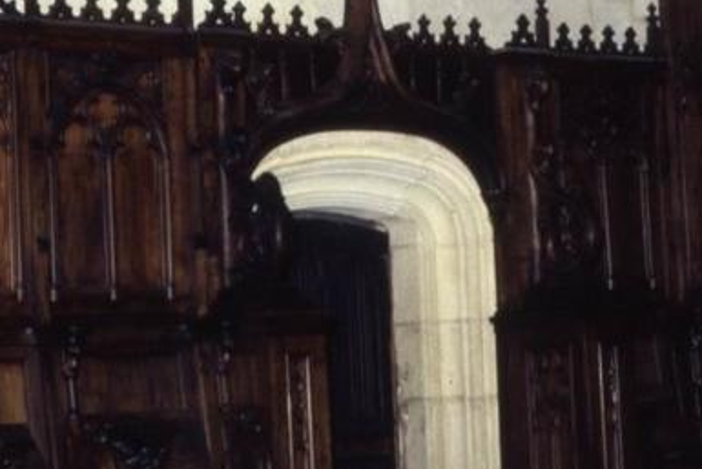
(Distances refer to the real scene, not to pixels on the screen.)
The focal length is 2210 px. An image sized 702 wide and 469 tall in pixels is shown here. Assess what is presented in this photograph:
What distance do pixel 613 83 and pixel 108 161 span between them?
2.98 meters

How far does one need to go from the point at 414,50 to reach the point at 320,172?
2.41 ft

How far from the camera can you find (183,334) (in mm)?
9428

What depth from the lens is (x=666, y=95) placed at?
11.3m

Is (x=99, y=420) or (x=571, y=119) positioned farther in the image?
(x=571, y=119)

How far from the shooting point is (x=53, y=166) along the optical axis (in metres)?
9.21

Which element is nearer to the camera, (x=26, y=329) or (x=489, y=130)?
(x=26, y=329)

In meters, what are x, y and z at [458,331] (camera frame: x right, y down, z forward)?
(0.53, 0.47, 10.87)

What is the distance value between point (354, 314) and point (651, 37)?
2.13 metres

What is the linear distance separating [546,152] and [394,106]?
3.04 feet

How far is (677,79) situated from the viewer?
446 inches

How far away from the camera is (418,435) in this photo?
10911 millimetres

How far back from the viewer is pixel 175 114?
9562 mm

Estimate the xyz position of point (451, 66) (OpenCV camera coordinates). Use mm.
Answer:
(480, -804, 10602)

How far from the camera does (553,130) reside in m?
10.8

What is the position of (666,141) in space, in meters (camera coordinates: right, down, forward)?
(1.61, -0.48, 11.33)

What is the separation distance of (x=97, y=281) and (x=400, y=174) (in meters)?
1.95

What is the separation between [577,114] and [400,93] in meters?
1.13

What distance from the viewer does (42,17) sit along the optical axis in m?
9.20

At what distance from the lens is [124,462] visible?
896 cm

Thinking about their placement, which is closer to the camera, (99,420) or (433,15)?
(99,420)
